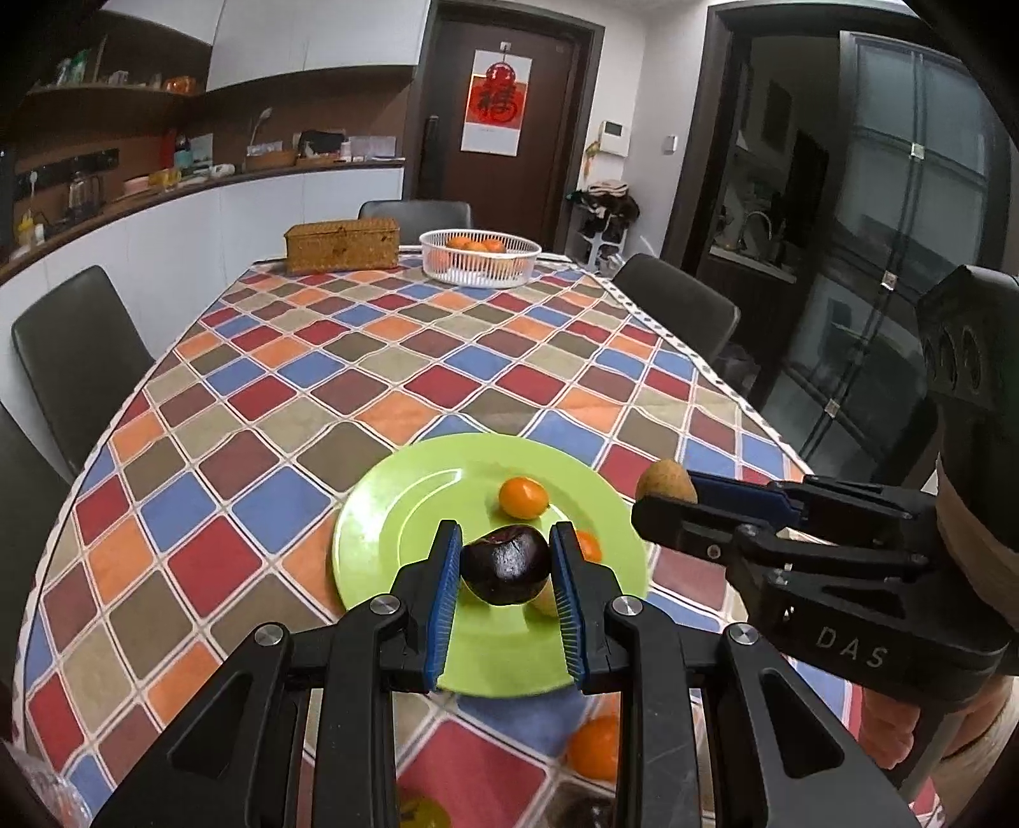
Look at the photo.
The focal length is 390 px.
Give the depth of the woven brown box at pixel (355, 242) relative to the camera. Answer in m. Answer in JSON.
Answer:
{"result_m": 0.718}
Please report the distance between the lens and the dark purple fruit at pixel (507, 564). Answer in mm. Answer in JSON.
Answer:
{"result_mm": 111}
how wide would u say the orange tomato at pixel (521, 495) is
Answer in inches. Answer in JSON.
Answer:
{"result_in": 1.4}
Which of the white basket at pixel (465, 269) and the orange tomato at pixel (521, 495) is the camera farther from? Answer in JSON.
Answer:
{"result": "white basket"}
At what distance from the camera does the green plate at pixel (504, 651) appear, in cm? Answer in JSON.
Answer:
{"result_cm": 20.5}
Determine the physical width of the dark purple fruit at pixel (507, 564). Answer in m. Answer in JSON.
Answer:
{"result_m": 0.027}
